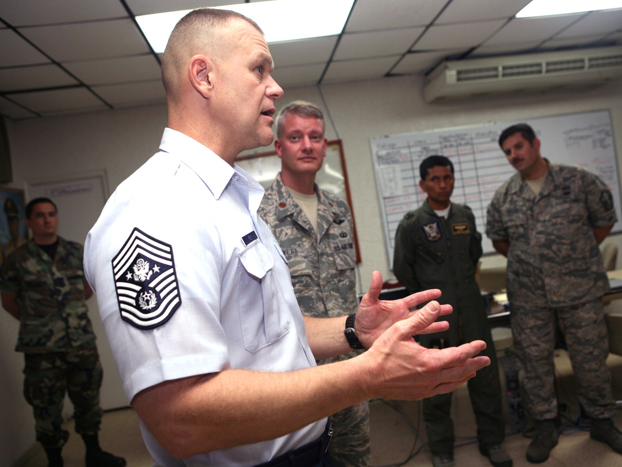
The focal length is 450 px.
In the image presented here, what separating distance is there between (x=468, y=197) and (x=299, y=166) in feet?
9.14

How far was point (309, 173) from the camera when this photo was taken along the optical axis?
2073mm

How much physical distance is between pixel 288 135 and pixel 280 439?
1531 mm

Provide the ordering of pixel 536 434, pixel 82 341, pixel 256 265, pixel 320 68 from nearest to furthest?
pixel 256 265 < pixel 536 434 < pixel 82 341 < pixel 320 68

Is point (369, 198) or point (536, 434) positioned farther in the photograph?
point (369, 198)

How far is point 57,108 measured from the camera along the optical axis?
3.86 m

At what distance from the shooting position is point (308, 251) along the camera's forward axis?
77.1 inches

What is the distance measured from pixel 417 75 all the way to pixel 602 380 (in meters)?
3.10

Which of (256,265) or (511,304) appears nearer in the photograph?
(256,265)

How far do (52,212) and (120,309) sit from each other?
292 cm

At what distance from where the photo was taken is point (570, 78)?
411 centimetres

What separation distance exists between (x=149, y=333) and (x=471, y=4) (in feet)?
10.0

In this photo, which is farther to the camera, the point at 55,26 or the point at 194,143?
the point at 55,26

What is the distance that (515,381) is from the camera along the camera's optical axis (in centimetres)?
269

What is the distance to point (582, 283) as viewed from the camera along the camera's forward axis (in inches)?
95.1

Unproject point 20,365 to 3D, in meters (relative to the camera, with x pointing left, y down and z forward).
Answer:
(2.26, 1.02, 3.55)

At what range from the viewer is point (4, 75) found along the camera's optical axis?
120 inches

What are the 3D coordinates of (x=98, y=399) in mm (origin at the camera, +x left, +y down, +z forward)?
(1457, 1139, 3118)

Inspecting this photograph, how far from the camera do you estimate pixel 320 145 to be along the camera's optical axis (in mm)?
2095

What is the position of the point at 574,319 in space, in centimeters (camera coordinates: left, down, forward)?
(-147, 48, 245)

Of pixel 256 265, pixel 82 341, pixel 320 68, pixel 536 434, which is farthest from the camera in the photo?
pixel 320 68

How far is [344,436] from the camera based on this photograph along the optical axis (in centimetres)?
180

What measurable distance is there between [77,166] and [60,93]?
790 millimetres
